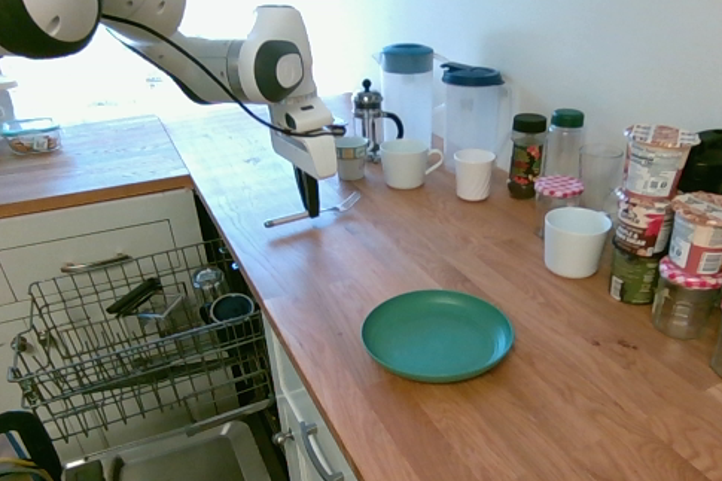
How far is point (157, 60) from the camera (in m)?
0.770
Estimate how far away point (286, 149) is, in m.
1.017
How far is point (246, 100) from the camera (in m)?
0.840
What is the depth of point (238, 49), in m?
0.803
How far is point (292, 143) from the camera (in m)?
0.981
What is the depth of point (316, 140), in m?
0.910
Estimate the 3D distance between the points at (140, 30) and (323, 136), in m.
0.330
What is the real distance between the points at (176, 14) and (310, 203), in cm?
43.5
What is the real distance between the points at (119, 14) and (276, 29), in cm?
27.7
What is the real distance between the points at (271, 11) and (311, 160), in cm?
21.8
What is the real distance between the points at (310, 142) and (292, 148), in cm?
9.4
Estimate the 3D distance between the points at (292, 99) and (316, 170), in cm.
11.7
